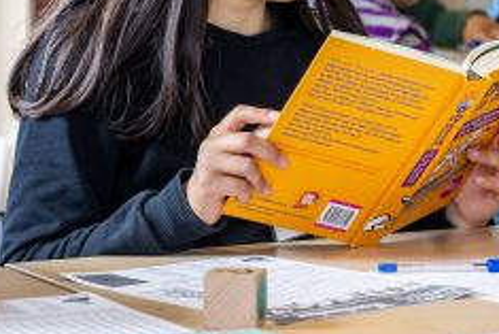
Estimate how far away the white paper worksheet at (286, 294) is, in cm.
195.7
